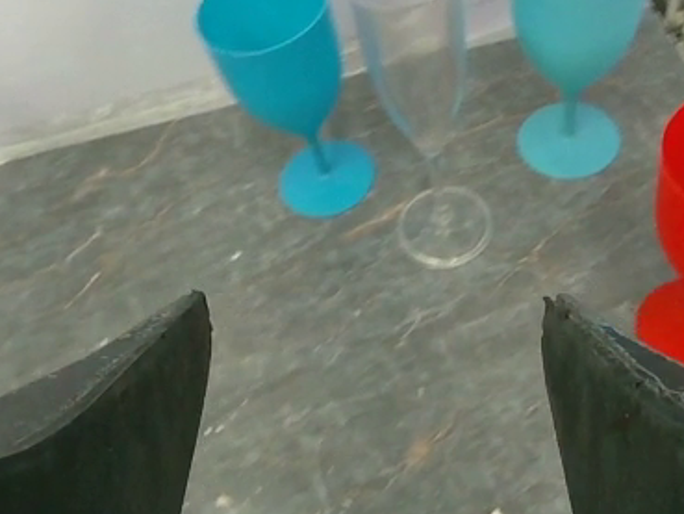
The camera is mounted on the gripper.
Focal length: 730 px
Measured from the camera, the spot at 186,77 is 0.609 meters away.
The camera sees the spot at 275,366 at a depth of 0.478 meters.
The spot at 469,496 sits 0.406 meters from the camera.
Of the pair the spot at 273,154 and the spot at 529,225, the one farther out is the spot at 273,154.
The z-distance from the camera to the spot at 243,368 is 0.482 meters.
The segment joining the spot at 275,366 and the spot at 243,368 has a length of 0.021 meters.
